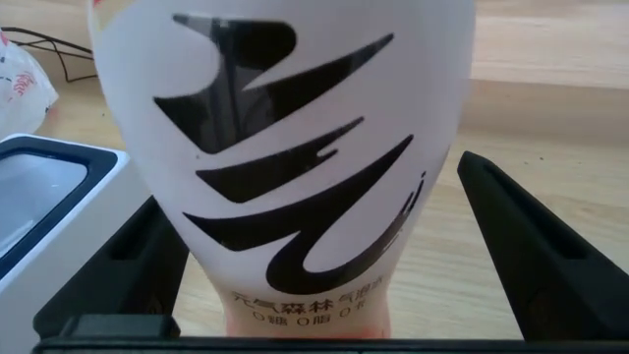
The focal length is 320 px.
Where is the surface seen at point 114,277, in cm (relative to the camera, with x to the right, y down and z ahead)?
(-4.4, 2.2, 7.0)

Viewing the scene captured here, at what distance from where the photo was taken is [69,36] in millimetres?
506

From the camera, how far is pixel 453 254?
0.21m

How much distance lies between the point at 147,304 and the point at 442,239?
18.9 centimetres

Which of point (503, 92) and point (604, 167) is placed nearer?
point (604, 167)

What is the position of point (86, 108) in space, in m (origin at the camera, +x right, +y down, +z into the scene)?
(-0.275, -0.084, 0.385)

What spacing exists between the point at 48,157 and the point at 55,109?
27.4cm

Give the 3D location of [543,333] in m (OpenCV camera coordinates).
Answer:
(0.055, 0.038, 0.077)

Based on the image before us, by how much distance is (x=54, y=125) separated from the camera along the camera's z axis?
0.36m

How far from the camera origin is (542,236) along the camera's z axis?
0.266ft

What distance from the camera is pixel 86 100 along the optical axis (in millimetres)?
400

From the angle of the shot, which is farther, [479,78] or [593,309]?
[479,78]

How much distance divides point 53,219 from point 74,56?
0.48 metres

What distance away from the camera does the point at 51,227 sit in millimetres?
145

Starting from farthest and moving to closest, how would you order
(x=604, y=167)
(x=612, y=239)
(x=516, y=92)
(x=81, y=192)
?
(x=516, y=92)
(x=604, y=167)
(x=612, y=239)
(x=81, y=192)

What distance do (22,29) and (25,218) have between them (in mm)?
515

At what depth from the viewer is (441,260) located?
8.02 inches

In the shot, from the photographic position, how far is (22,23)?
519mm

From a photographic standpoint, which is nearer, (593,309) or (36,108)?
(593,309)

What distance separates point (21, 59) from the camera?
28.6 centimetres

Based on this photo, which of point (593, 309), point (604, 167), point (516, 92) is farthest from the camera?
point (516, 92)
